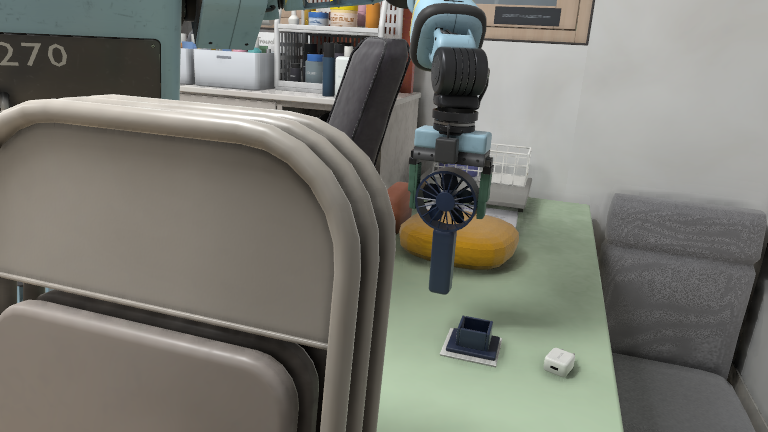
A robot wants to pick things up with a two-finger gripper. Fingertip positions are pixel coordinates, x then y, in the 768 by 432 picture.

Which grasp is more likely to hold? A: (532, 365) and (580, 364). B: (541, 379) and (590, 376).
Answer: A

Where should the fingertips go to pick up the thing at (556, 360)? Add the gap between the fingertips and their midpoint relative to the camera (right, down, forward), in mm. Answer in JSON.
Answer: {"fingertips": [[541, 360], [577, 373]], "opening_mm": 57, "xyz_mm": [272, 235, 850]}

